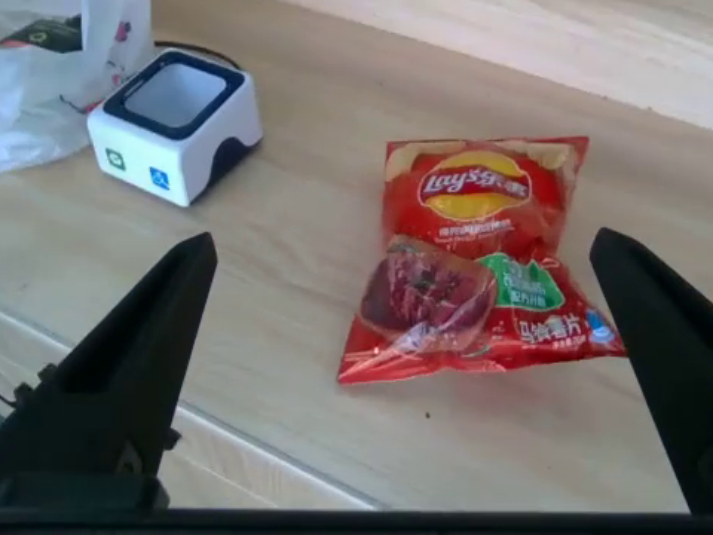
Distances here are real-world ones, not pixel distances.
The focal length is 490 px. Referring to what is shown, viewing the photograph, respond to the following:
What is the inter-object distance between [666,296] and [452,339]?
192mm

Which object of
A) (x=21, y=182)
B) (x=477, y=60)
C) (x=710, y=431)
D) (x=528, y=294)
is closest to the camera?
(x=710, y=431)

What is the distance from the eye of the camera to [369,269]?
375 millimetres

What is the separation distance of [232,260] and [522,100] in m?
0.376

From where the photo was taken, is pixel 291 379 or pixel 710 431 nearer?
pixel 710 431

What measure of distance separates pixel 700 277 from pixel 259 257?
14.79 inches

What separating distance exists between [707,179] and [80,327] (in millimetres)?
591

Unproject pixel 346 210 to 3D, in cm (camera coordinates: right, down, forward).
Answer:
(-0.9, -4.9, 41.3)

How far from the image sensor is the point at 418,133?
0.490 meters

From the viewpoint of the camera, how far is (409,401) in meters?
0.313

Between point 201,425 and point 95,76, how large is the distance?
1.001 ft

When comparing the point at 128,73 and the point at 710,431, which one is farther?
the point at 128,73

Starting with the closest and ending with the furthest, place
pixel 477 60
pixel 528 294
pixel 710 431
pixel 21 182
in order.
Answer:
pixel 710 431
pixel 528 294
pixel 21 182
pixel 477 60

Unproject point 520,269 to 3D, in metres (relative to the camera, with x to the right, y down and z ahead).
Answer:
(0.101, 0.001, 0.297)

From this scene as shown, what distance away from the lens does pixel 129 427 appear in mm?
77

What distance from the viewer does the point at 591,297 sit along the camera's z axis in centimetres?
37.0

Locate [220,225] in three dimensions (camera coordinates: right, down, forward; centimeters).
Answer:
(-10.9, -3.4, 38.8)

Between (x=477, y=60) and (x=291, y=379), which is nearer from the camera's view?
(x=291, y=379)

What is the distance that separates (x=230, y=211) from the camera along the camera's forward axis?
39.9 cm

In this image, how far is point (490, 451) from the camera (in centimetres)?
29.9

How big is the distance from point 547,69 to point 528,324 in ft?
1.281

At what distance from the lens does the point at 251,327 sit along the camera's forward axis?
0.335 meters

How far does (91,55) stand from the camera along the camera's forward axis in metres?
0.400
